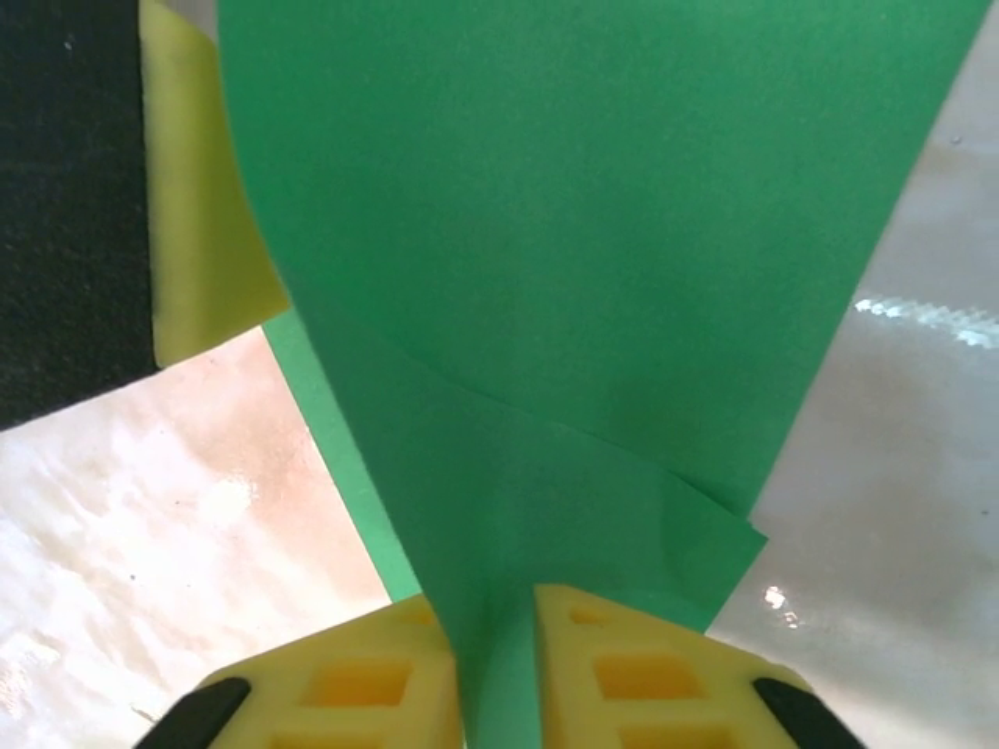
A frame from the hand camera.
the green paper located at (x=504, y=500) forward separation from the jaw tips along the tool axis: 0.7 centimetres.
